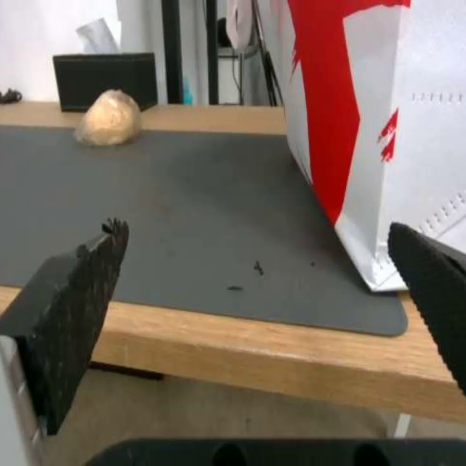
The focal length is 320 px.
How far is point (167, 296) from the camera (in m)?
0.237
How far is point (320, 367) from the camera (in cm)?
18.7
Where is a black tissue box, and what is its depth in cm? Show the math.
Pixel: (84, 76)
Edge pixels: (57, 83), (155, 81)
Apparent size = √((155 − 57)² + (83 − 81)²) = 98 px
Actual size ≈ 22.6 cm
Depth = focal length × actual size / apparent size = 320 × 22.6 / 98 = 73.8 cm
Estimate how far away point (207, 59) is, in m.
1.485
